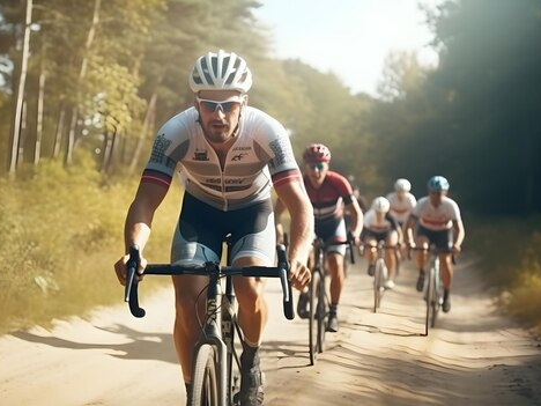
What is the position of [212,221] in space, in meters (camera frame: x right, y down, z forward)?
(-0.39, 0.12, 5.38)

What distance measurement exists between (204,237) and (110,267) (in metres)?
8.76

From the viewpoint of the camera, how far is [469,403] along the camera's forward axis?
7324 millimetres

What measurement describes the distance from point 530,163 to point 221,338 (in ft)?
95.9

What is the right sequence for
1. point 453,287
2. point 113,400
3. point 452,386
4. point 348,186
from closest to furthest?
point 113,400, point 452,386, point 348,186, point 453,287

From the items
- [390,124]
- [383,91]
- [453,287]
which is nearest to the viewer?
[453,287]

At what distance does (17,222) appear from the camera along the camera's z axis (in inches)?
472

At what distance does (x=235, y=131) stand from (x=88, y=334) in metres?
5.70

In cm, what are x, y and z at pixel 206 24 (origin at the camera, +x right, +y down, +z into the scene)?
(-292, -809, 3626)

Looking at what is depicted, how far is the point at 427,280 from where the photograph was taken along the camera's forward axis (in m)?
12.7

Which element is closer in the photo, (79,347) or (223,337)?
(223,337)

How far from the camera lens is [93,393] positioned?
6.90m

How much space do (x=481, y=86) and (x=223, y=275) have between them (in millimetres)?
29987

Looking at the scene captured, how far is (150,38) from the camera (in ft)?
96.9

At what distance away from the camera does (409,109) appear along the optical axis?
160ft

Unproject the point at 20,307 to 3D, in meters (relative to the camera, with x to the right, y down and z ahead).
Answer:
(-3.09, 1.29, 9.79)

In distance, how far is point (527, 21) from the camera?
95.6ft

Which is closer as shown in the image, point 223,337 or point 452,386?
point 223,337

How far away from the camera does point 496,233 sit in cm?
2818

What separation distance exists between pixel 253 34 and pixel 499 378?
3502 cm

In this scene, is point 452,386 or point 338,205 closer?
point 452,386

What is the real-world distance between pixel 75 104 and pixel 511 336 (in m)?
16.4

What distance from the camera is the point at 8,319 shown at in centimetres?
922
